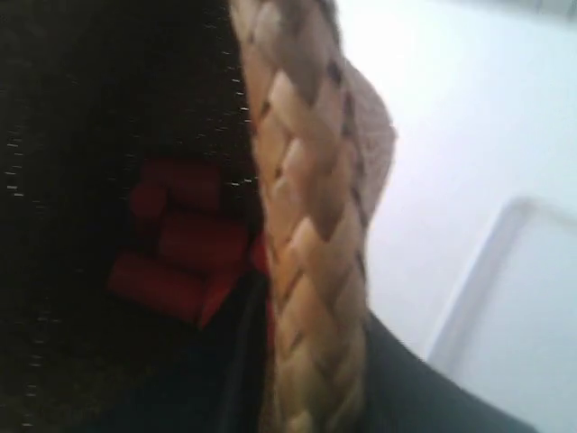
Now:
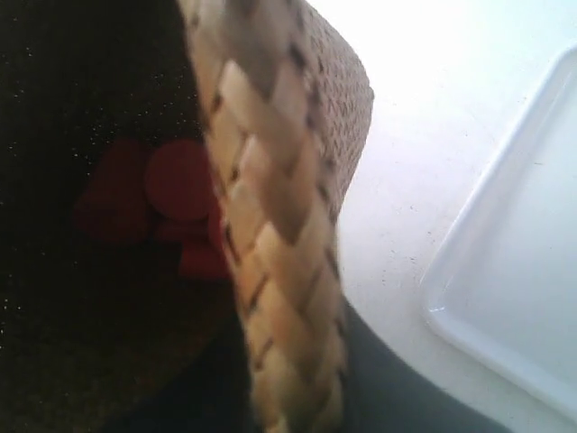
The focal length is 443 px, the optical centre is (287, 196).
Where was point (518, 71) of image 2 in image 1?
[462, 235]
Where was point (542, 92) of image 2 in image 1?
[481, 253]
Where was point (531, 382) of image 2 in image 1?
out of view
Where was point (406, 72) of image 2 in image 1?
[376, 229]
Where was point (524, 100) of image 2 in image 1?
[467, 259]
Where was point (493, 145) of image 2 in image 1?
[445, 294]
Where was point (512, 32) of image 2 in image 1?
[457, 204]
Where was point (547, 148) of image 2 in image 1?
[487, 299]
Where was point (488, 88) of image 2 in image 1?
[439, 247]
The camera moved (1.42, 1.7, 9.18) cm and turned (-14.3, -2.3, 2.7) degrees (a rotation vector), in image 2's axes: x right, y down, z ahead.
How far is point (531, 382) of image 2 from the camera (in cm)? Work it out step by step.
Same point in image 1: out of view, so can't triangulate
Estimated depth ≈ 28.3 cm
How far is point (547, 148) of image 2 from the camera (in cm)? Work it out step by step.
Same point in image 1: (487, 299)
Lens distortion: small
Corrected for the turn = (487, 299) rotated by (14.3, 2.3, -2.7) degrees = (506, 178)
Disparity in x = 506 − 547 = -41 px
Pixels from centre = 506 − 287 = 219 px
Depth = (focal length × move right − pixels from centre × move ahead) / disparity = (443 × 1.42 − 219 × 9.18) / (-41) = (629.06 − 2010.42) / (-41) = -1381.36 / (-41) = 33.7 cm
